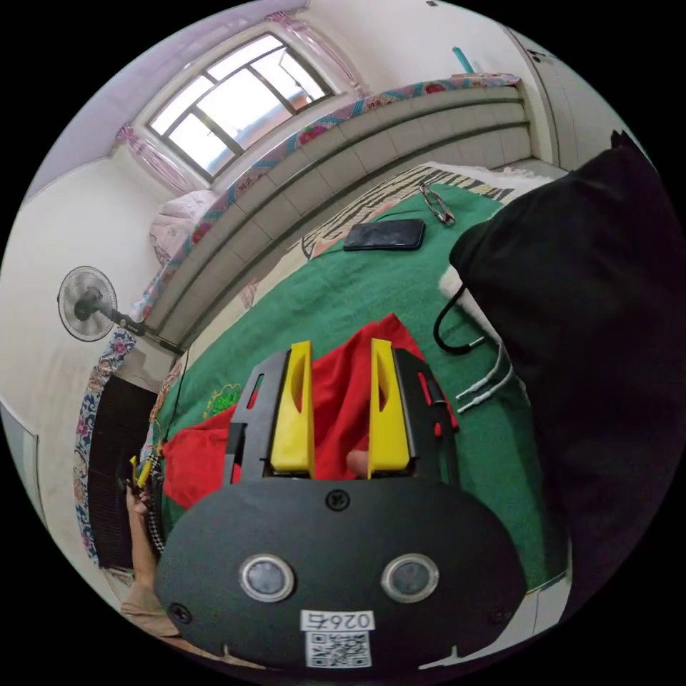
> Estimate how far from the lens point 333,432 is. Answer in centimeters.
26.3 centimeters
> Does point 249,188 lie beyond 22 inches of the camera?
yep
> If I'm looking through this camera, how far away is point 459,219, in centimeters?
31.3 centimeters
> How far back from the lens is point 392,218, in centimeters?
40.0 centimeters
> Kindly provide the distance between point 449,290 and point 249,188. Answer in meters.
1.103 meters
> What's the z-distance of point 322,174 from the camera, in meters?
0.813 meters
